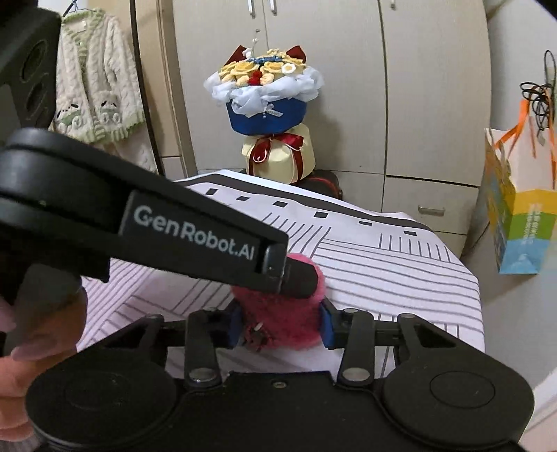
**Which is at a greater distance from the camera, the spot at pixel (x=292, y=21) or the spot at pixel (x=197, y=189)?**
The spot at pixel (x=292, y=21)

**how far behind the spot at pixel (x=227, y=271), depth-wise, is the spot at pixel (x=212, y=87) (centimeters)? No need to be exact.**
47 centimeters

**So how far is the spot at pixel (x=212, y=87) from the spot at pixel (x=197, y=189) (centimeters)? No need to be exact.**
34 centimeters

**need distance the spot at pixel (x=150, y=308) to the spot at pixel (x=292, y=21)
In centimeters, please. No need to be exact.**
83 centimeters

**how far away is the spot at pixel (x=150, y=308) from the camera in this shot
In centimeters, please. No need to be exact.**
18 centimeters

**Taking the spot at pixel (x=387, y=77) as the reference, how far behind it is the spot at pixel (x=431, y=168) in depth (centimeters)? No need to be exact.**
11 centimeters

